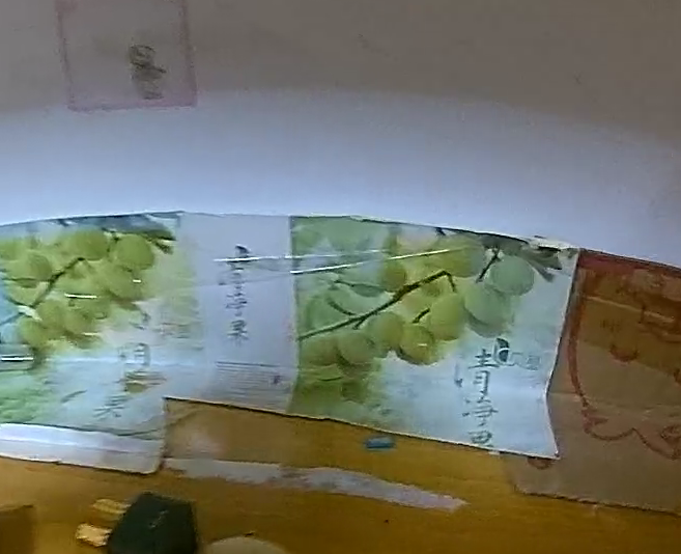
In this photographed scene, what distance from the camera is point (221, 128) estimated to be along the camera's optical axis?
1.071 ft

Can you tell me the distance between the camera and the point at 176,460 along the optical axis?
12.34 inches

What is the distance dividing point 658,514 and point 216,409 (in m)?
0.256

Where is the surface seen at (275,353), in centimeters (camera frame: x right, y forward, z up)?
(-3.9, 38.3, -4.6)

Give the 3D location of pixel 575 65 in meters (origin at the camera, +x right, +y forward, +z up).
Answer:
(0.121, 0.296, 0.111)

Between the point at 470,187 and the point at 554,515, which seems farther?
the point at 470,187

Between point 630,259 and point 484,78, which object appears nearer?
point 484,78

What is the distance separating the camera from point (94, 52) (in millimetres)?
312

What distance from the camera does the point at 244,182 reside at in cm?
33.8

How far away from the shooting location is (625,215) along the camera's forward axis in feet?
1.060

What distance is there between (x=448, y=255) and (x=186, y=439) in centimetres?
17.3

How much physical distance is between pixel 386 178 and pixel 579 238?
10.7 centimetres

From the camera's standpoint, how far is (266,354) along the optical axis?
0.383 meters

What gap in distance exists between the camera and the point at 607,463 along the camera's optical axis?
0.327 meters

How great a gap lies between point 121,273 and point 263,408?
117 millimetres

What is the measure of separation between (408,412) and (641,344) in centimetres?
14.9

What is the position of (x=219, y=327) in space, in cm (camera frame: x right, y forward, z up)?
(-7.2, 37.8, -3.0)

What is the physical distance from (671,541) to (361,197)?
0.236 m

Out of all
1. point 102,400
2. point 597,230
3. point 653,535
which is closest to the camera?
point 653,535

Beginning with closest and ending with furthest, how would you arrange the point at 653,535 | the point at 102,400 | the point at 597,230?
the point at 653,535
the point at 597,230
the point at 102,400

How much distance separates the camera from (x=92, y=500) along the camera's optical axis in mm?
283

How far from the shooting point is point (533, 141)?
31.5 cm
